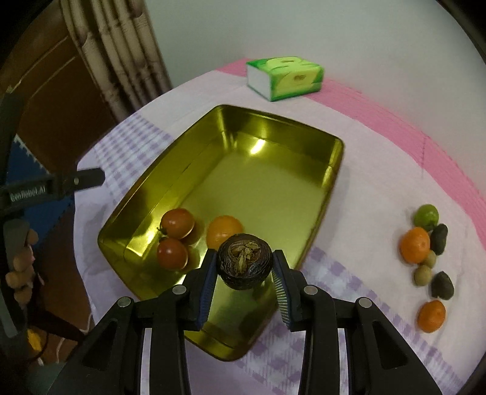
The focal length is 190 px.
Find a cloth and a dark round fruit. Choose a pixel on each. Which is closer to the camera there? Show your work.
Cloth: pixel (383, 181), depth ≈ 20.4 cm
Dark round fruit: pixel (245, 261), depth ≈ 10.7 cm
Compare the depths: 10.7 < 20.4
Answer: dark round fruit
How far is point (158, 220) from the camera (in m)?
0.206
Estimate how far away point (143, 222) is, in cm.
20.3
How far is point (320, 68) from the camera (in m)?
0.277
